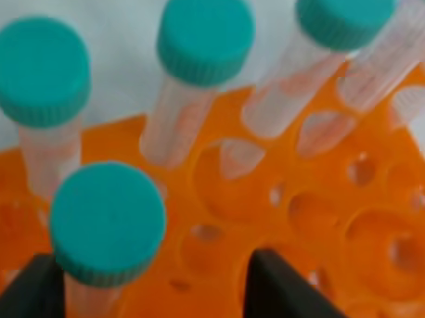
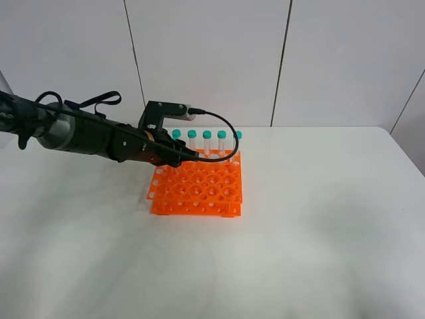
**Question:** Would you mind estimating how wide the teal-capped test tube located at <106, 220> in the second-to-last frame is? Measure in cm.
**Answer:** 1.8 cm

